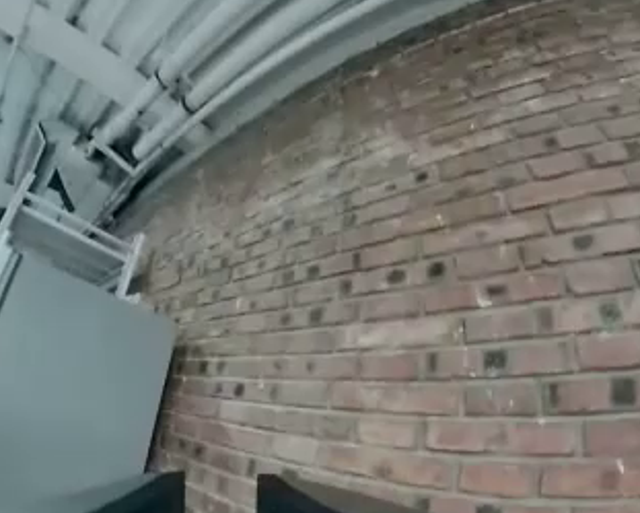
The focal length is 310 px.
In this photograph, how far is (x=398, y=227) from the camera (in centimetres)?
70.6

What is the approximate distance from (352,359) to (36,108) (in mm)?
2436

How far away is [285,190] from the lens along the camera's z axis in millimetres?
990

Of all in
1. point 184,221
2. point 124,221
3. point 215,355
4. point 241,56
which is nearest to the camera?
point 215,355

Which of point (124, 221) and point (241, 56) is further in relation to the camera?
point (124, 221)

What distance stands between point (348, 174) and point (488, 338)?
541mm

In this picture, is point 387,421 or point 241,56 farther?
point 241,56

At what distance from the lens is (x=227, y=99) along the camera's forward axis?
1.252 meters

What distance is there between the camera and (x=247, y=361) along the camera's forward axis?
726mm

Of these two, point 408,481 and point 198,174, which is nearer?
point 408,481

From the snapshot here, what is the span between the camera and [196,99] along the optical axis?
125.0 centimetres

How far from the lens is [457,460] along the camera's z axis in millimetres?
425

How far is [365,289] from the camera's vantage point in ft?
2.198

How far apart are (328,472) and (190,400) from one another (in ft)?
1.513

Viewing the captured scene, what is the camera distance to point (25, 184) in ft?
2.934

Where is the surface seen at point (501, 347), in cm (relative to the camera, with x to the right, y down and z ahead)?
(29.7, 13.1, 48.8)

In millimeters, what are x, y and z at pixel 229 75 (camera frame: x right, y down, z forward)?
(-315, -733, 1169)

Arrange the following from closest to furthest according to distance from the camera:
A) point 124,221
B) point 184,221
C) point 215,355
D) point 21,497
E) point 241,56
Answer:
point 21,497 → point 215,355 → point 241,56 → point 184,221 → point 124,221

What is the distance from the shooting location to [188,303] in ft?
3.229

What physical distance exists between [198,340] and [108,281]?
94.2cm

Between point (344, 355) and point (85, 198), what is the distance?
2111mm

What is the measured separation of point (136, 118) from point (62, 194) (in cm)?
75.4

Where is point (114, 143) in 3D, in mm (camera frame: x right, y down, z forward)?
(-1101, -698, 1508)
